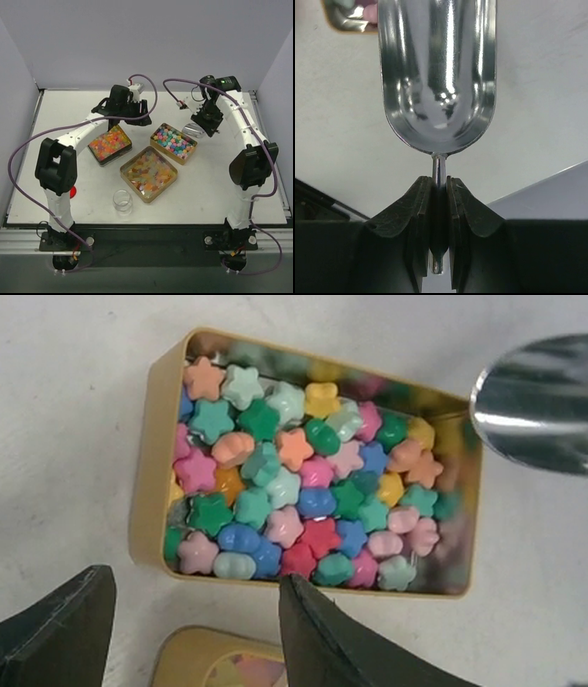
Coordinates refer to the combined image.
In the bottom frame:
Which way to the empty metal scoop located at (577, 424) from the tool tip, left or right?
Hmm, right.
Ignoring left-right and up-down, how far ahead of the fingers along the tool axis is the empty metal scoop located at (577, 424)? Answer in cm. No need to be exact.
Approx. 10 centimeters.
